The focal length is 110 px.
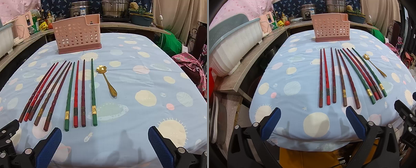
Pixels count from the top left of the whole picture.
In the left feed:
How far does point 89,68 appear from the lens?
309 millimetres

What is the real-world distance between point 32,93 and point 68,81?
0.108 m

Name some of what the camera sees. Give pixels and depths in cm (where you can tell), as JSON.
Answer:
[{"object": "basket", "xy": [78, 34], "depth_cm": 37.5}, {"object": "pale blue cloth", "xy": [147, 90], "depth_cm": 22.8}, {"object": "rice cooker", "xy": [80, 8]}]

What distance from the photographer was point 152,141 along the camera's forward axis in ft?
0.298

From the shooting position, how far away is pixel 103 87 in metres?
0.240

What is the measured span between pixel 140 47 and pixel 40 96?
41.9 centimetres

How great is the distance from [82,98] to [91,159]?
0.121m

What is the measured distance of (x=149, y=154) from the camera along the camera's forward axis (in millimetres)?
123

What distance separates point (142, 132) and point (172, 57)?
3.388 feet

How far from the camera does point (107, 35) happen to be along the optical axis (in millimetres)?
589

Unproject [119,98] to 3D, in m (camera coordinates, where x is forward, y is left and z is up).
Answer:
(0.213, -0.032, -0.029)

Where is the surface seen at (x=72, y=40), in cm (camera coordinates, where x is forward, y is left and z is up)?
(38.7, 12.1, 17.7)

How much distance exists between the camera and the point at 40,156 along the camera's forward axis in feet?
0.181

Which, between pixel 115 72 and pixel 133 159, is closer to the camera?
pixel 133 159

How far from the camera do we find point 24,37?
2.155 ft

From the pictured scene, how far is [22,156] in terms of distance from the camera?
0.155ft

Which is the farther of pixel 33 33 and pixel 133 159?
pixel 33 33

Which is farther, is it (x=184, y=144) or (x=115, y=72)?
(x=115, y=72)
